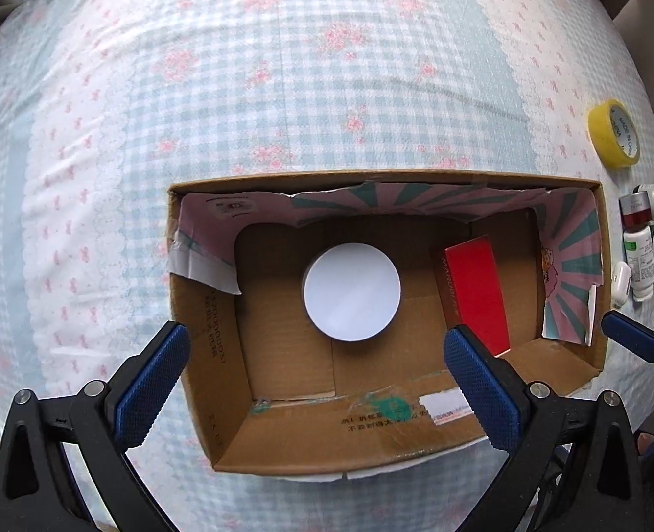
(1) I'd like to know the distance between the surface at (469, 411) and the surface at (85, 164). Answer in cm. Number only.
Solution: 41
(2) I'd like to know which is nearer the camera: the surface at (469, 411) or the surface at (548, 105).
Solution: surface at (469, 411)
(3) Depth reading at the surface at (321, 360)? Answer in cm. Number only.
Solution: 25
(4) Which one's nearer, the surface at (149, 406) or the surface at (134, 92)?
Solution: surface at (149, 406)
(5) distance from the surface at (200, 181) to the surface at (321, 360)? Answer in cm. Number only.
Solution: 17
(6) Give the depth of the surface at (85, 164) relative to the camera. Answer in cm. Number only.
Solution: 22
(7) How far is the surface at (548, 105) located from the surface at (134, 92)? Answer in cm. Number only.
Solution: 47
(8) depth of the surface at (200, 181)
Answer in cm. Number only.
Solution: 14
